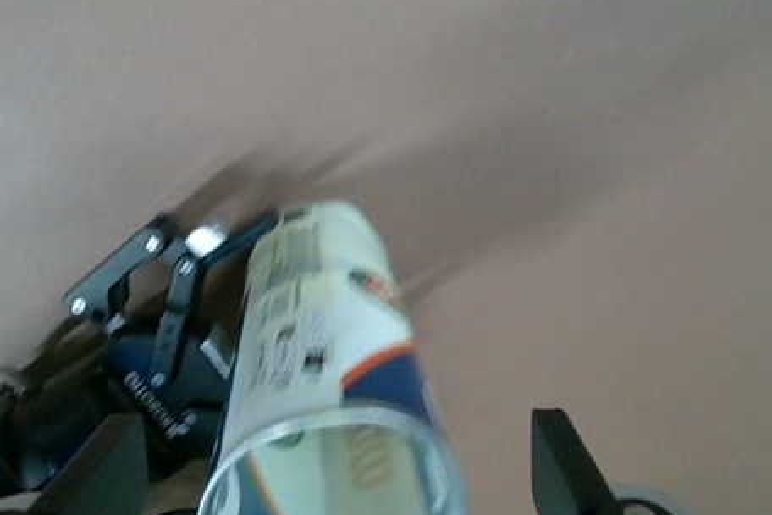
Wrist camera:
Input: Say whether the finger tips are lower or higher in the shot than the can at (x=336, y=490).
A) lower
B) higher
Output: B) higher
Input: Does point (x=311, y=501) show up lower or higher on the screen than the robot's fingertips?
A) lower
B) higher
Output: A) lower
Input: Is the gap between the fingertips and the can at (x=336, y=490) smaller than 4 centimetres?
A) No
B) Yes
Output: A) No
